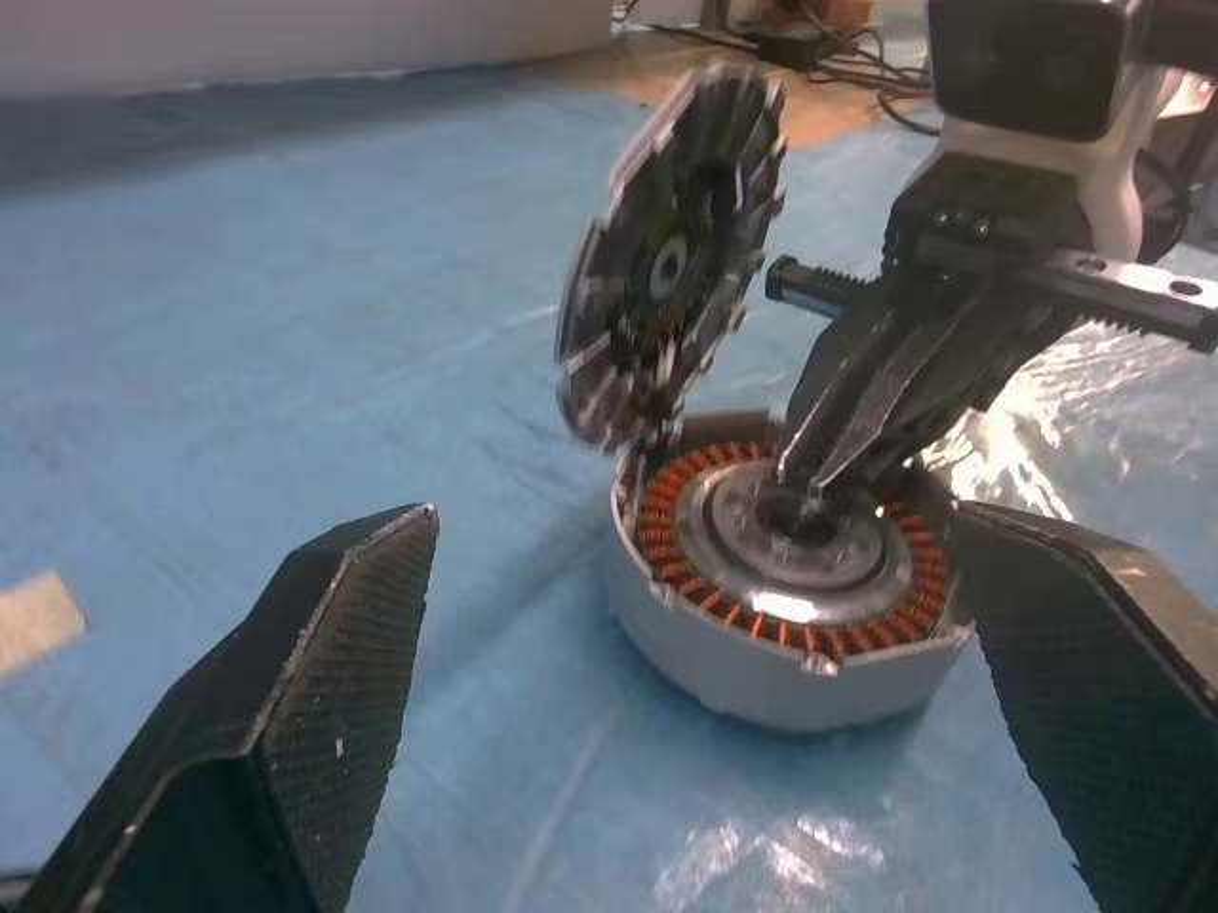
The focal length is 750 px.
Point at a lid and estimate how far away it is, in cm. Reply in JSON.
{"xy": [667, 265], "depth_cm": 17.7}
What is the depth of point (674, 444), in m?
0.214
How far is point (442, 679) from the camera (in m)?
0.178
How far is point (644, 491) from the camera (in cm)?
20.6
